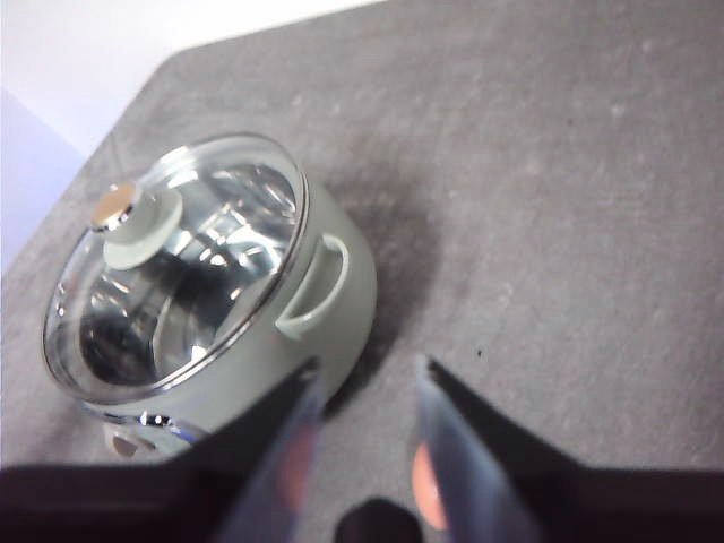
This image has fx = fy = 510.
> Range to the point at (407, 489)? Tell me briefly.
14.1 inches.
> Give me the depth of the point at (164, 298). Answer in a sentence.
I'd estimate 19.1 inches.
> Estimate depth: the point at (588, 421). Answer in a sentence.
It's roughly 13.0 inches from the lens.
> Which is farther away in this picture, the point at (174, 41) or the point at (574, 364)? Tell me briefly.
Looks like the point at (174, 41).
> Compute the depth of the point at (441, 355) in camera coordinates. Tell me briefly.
Depth: 15.8 inches.
